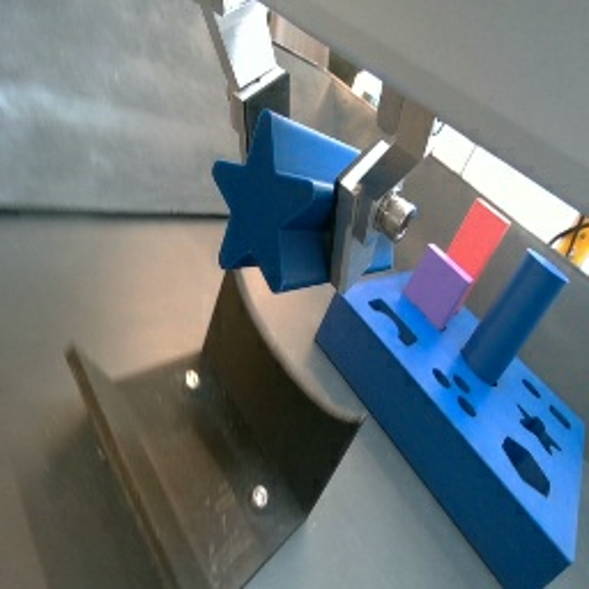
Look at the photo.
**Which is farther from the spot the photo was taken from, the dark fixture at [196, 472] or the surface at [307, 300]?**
The surface at [307, 300].

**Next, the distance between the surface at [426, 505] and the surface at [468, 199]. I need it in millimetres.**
Approximately 397 mm.

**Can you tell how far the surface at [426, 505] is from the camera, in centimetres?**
Approximately 28.9 cm.

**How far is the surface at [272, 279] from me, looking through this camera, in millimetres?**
Approximately 117 mm.

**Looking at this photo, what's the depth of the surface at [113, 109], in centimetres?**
Approximately 35.0 cm.

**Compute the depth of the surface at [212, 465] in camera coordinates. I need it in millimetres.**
Approximately 218 mm.

